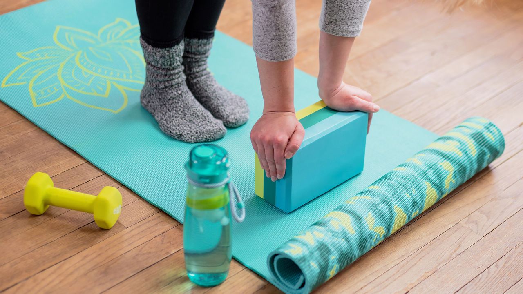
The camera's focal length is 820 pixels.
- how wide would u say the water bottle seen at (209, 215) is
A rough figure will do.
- Just about 8 cm.
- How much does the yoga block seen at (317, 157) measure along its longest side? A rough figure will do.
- Approximately 22 cm.
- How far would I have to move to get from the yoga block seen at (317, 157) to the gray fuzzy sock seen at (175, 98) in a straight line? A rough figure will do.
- Around 36 cm, point to point.
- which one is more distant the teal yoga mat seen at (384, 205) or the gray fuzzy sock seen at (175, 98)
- Probably the gray fuzzy sock.
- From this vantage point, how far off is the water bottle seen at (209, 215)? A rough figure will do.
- 118 cm, roughly.
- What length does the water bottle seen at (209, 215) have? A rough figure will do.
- I'd put the water bottle seen at (209, 215) at 21 cm.
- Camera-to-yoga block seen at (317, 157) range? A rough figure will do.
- Its depth is about 137 cm.
